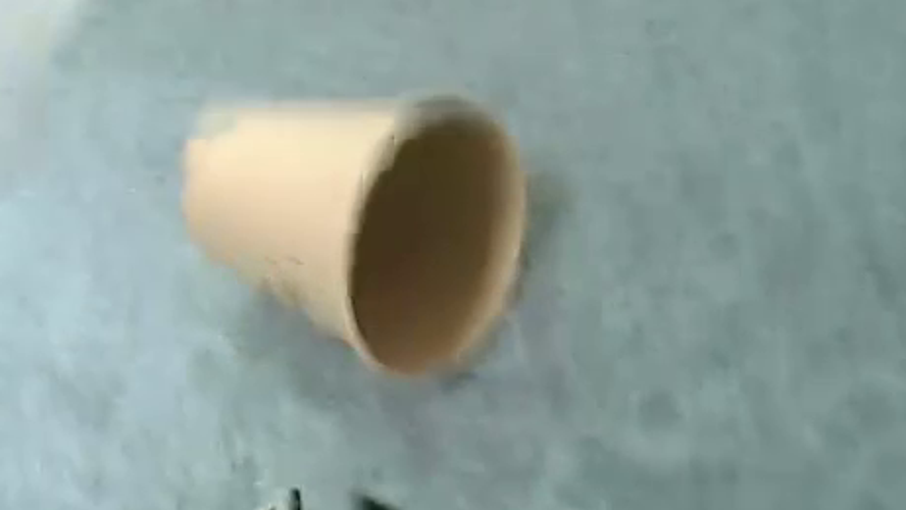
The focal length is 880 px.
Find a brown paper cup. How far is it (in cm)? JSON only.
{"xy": [291, 193], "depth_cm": 21.9}
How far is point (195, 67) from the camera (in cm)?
38.0
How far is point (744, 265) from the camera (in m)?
0.252
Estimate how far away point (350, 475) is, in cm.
25.5
